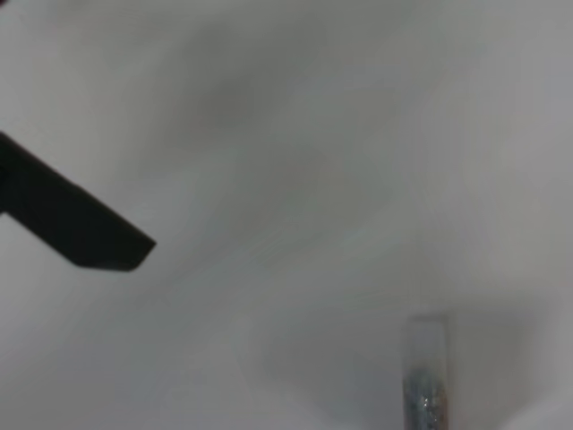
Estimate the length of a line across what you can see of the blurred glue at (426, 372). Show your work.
Physical size ≈ 1.6 cm
Endpoints: (403, 373), (446, 372)
Size in pixels = sqrt((446 - 403)^2 + (373 - 372)^2) = 43 px
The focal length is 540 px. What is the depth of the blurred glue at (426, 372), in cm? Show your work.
Depth = focal length * physical size / size in pixels = 540 * 1.6 / 43 = 20.1 cm
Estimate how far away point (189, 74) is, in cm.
23.3
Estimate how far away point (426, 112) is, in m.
0.210
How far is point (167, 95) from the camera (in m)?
0.234
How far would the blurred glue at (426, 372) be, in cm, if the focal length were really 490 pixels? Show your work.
Depth = focal length * physical size / size in pixels = 490 * 1.6 / 43 = 18.2 cm
